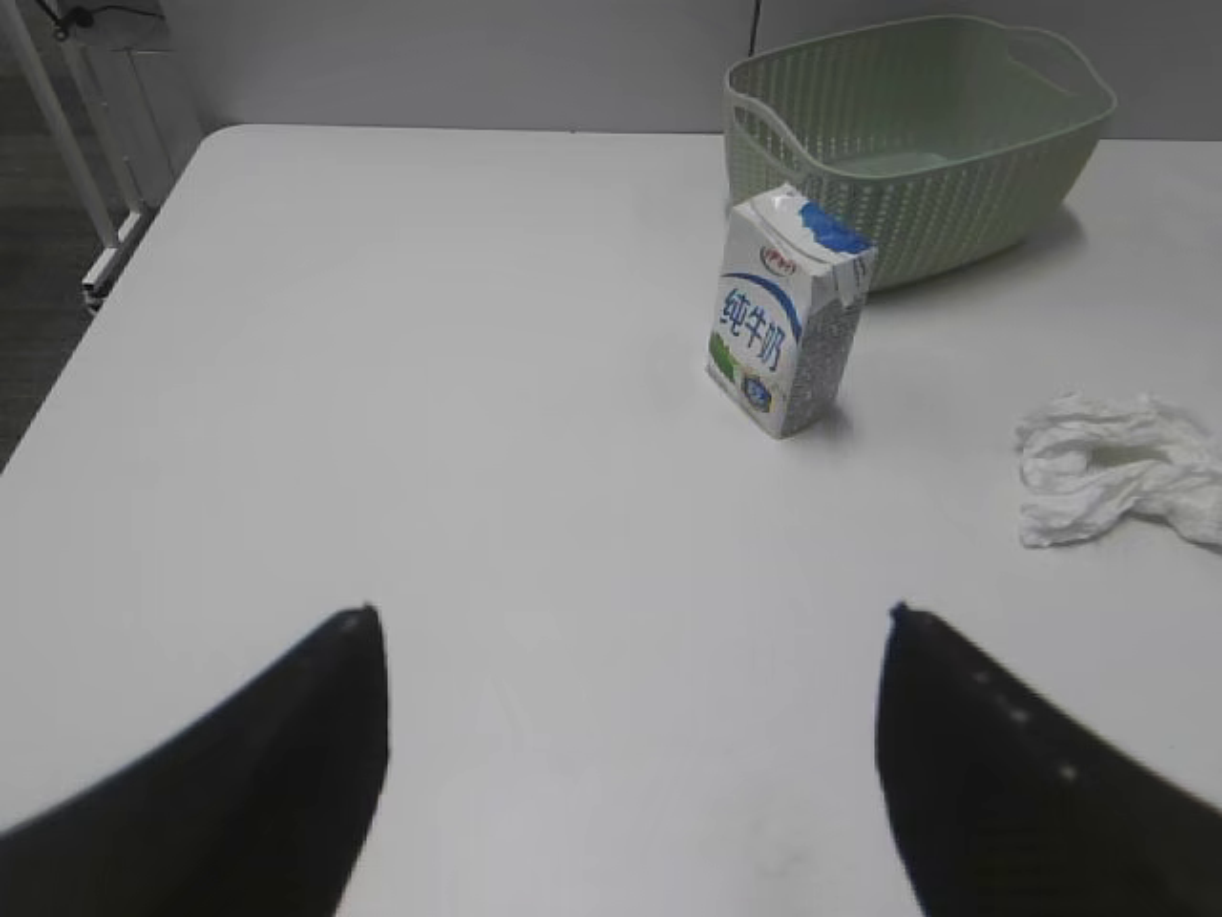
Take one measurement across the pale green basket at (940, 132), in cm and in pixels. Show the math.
True size ≈ 22.0 cm
Edge pixels: (732, 187), (1113, 108)
Apparent size = √((1113 − 732)² + (187 − 108)²) = 389 px
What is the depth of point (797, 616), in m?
0.41
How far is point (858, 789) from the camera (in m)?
0.36
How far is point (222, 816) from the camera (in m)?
0.07
